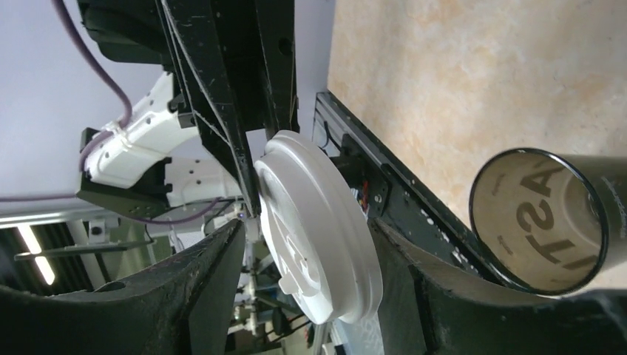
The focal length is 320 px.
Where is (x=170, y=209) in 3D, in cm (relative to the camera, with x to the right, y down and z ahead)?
(-21.5, 4.5, 47.7)

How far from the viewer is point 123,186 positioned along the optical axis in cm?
41.1

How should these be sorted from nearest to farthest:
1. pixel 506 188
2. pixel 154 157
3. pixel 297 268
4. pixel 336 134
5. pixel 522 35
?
pixel 297 268, pixel 506 188, pixel 522 35, pixel 154 157, pixel 336 134

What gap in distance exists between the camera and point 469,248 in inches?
14.59

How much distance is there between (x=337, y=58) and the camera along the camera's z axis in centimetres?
68.1

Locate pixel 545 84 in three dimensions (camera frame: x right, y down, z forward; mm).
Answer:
(194, -80, 265)

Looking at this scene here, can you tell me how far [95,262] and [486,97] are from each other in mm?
4870

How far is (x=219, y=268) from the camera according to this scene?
105 mm

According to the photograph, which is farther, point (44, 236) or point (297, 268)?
point (44, 236)

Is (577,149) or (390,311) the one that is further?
(577,149)

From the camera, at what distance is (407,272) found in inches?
3.43

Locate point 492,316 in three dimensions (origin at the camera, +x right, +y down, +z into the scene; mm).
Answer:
(27, 20, 47)

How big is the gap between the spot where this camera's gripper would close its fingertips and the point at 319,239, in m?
0.035

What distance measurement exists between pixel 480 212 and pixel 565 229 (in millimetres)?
72

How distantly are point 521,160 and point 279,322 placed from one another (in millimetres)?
3506

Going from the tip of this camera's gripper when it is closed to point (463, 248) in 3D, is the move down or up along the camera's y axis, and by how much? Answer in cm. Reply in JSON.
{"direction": "down", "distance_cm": 6.2}

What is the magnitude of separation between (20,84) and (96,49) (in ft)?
0.533

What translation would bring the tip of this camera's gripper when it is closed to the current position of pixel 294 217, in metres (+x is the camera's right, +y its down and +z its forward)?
(-0.003, -0.006, -0.027)

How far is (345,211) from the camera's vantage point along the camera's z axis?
0.115 metres

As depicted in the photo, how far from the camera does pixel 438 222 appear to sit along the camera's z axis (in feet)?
1.371

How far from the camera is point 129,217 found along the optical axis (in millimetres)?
460

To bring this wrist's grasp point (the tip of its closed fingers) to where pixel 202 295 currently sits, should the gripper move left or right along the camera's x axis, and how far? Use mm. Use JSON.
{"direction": "left", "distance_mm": 27}

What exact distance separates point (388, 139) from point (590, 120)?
0.972 ft

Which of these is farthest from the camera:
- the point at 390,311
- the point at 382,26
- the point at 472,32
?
the point at 382,26

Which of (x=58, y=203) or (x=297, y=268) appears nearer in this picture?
(x=297, y=268)

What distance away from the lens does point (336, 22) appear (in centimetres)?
67.4

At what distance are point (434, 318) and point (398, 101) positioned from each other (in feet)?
1.471
